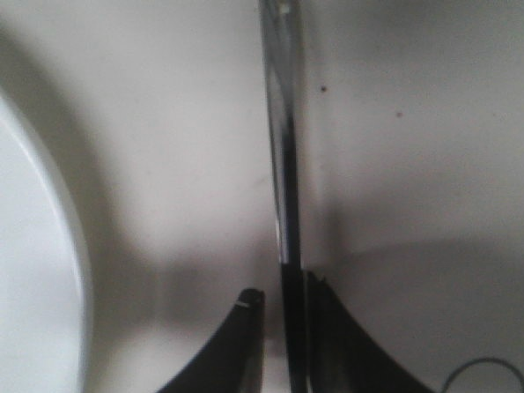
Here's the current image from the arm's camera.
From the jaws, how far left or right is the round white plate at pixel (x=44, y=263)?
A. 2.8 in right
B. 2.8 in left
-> B. 2.8 in left
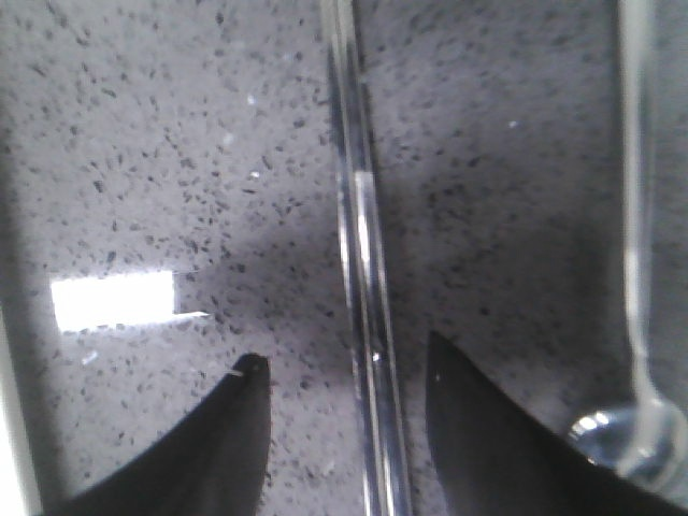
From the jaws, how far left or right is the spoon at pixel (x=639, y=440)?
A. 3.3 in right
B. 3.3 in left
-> A. 3.3 in right
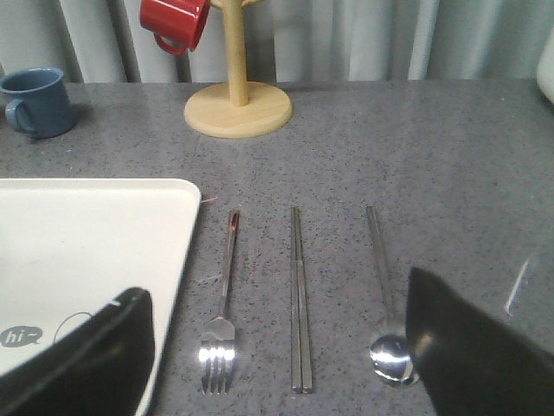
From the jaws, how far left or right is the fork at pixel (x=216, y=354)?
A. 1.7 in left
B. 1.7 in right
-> A. 1.7 in left
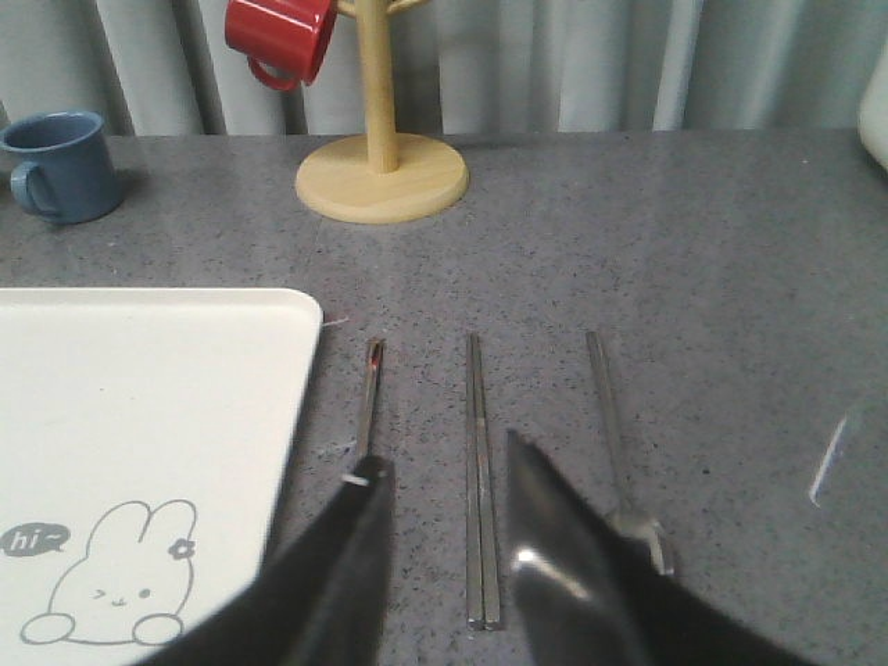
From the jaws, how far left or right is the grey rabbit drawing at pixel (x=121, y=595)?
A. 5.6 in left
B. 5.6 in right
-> A. 5.6 in left
